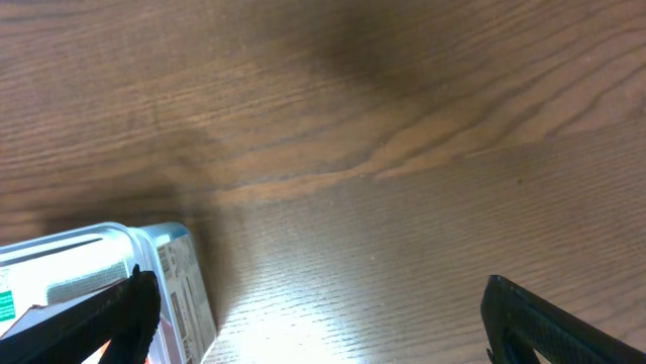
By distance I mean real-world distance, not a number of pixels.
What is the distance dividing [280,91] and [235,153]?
2.50 inches

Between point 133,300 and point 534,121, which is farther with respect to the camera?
point 534,121

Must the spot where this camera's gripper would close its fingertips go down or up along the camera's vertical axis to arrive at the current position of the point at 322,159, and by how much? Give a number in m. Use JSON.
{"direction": "up", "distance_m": 0.052}

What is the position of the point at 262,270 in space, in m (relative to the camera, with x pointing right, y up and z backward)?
(-0.048, -0.075, -0.274)

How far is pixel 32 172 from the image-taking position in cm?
28.3

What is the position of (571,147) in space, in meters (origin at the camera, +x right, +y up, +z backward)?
(0.204, 0.027, -0.262)

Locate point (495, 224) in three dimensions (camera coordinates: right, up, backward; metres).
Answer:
(0.142, -0.036, -0.265)

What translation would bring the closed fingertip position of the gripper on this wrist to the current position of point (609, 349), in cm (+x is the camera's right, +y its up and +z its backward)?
(5.2, 0.5, 3.7)

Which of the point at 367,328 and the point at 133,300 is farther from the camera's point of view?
the point at 367,328

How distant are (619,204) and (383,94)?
20.9 cm

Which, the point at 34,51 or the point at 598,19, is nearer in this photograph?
the point at 598,19

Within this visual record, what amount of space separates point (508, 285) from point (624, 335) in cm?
27.8

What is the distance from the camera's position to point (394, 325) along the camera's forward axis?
269 millimetres

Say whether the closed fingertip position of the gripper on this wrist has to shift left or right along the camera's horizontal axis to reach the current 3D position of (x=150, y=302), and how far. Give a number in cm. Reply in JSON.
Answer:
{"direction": "left", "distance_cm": 4.7}

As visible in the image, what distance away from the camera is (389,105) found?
0.885 feet

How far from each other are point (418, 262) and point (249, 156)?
0.540 ft

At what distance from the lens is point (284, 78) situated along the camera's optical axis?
10.77 inches

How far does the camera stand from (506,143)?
0.265 meters

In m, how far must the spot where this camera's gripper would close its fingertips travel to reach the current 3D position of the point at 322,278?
0.183

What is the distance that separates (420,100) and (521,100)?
82 millimetres

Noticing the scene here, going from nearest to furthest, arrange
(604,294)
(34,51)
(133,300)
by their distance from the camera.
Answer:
(133,300) → (604,294) → (34,51)

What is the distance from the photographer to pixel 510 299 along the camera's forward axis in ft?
0.270

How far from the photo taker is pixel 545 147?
0.864 feet

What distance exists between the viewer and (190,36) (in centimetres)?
27.7

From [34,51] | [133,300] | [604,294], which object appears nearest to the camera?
[133,300]

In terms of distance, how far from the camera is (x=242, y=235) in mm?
275

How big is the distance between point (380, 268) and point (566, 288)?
0.495 feet
